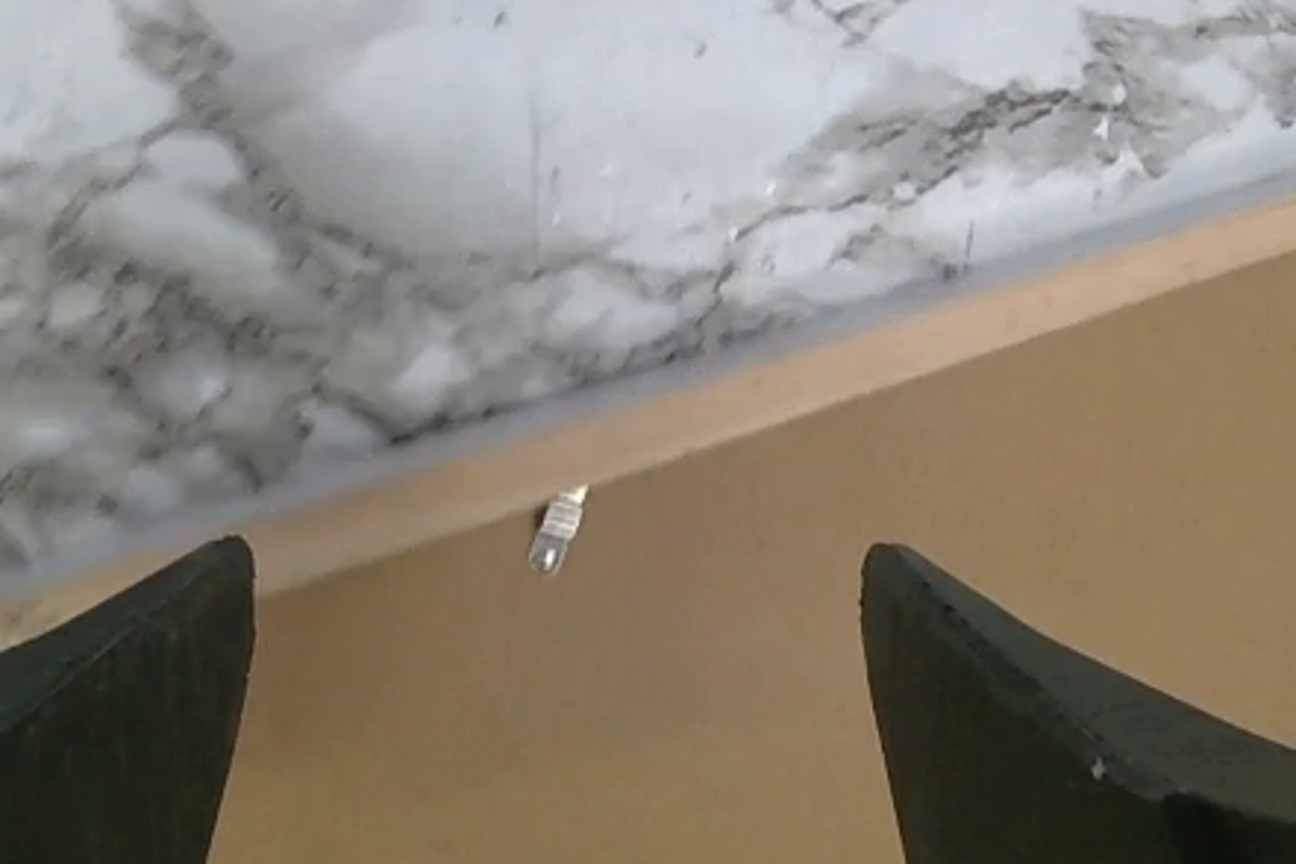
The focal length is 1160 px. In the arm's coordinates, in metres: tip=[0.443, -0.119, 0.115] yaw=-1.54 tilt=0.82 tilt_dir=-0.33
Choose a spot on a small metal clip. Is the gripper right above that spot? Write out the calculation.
Small metal clip: at (562, 512)
Where the gripper would land: (409, 461)
Error right in the image ≈ 0.034 m
Error up in the image ≈ -0.013 m
Image right, in the arm's axes = (cos(yaw), sin(yaw)) = (cos(-1.54), sin(-1.54)) = (0.031, -1.000)
Image up, in the arm's axes = (-sin(yaw), cos(yaw)) = (1.000, 0.031)
Move = error right × image right + error up × image up = 0.034 × (0.031, -1.000) + (-0.013) × (1.000, 0.031) = (-0.012, -0.034) m
Target = tip + move = (0.443, -0.119) + (-0.012, -0.034) = (0.431, -0.153) m
Length of the move = √((-0.012)² + (-0.034)²) = 0.036 m
Lined up (within 0.02 m)? 0.036 ≥ 0.02, so no
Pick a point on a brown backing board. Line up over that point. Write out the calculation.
Brown backing board: at (556, 853)
Where the gripper would land: (409, 461)
Error right in the image ≈ 0.033 m
Error up in the image ≈ -0.094 m
Image right, in the arm's axes = (cos(yaw), sin(yaw)) = (cos(-1.54), sin(-1.54)) = (0.031, -1.000)
Image up, in the arm's axes = (-sin(yaw), cos(yaw)) = (1.000, 0.031)
Move = error right × image right + error up × image up = 0.033 × (0.031, -1.000) + (-0.094) × (1.000, 0.031) = (-0.093, -0.036) m
Target = tip + move = (0.443, -0.119) + (-0.093, -0.036) = (0.350, -0.155) m
Length of the move = √((-0.093)² + (-0.036)²) = 0.100 m
Lined up to begin with (within 0.02 m)? 0.100 ≥ 0.02, so no
